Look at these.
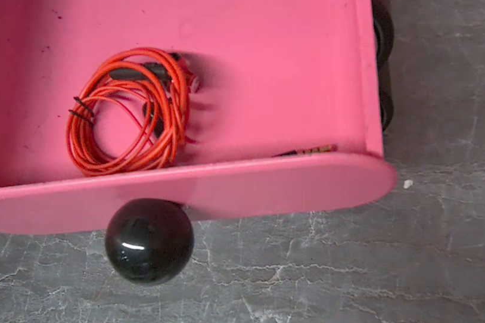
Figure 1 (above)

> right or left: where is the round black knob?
left
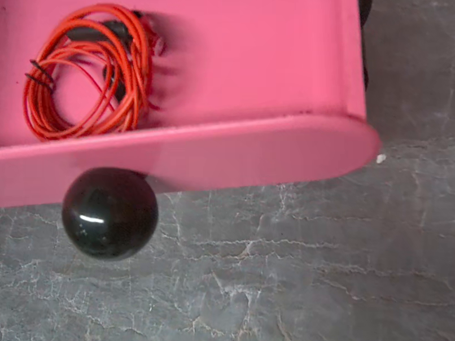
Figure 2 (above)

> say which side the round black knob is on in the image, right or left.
left
